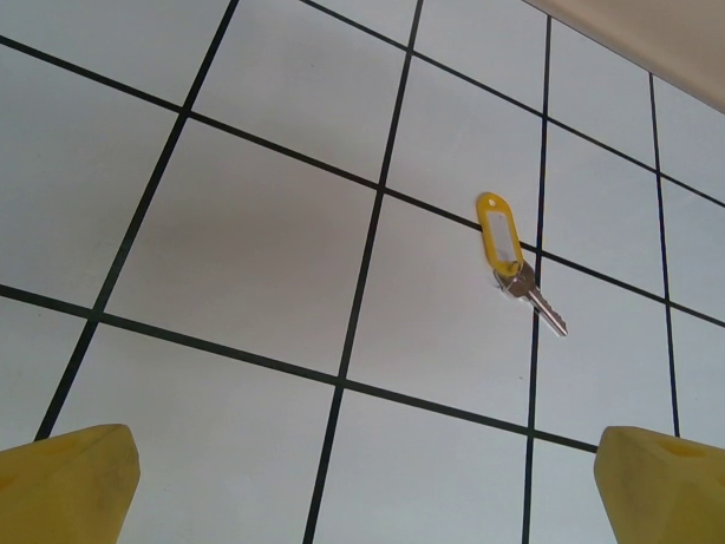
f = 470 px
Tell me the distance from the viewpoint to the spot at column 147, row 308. Around 18.2 cm.
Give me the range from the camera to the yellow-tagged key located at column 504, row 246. Around 25.7 cm.
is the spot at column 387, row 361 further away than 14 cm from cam Yes.
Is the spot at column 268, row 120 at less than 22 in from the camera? Yes.
